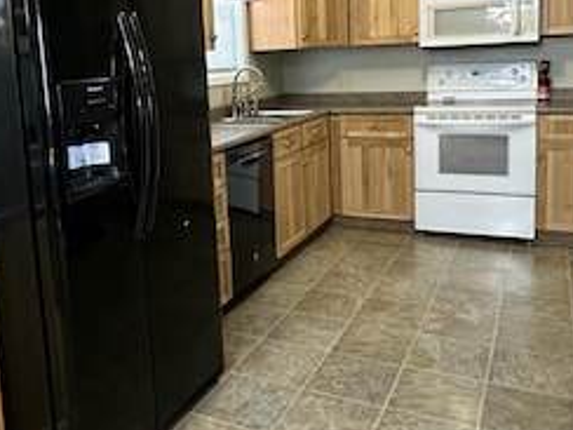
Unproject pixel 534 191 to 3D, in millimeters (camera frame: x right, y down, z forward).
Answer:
(1603, -184, 4135)

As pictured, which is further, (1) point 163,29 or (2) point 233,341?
(2) point 233,341

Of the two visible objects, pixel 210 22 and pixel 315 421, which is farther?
pixel 210 22

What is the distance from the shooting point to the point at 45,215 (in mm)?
1594

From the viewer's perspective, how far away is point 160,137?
6.59 ft

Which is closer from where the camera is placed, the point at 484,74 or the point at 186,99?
the point at 186,99

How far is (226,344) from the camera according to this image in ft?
9.66

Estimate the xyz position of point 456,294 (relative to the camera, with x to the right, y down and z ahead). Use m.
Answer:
(0.91, 0.41, 3.47)

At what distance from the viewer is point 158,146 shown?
1.96 meters

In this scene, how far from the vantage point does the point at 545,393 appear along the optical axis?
2.54 meters

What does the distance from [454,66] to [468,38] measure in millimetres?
387

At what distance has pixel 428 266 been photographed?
12.8ft

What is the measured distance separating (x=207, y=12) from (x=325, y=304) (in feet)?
5.94

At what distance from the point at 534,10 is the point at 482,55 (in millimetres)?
568

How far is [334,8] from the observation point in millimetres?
4605

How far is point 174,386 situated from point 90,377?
1.68 ft

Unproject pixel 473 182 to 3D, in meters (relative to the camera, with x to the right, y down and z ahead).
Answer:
(1.25, -0.25, 4.23)

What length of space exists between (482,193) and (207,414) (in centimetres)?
261

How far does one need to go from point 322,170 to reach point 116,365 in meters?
2.76

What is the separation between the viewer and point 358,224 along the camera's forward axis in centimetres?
473

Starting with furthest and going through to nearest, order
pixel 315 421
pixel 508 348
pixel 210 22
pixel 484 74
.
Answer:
pixel 484 74 > pixel 210 22 > pixel 508 348 > pixel 315 421

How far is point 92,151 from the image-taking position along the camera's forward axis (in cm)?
176

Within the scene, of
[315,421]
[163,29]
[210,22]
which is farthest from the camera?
[210,22]
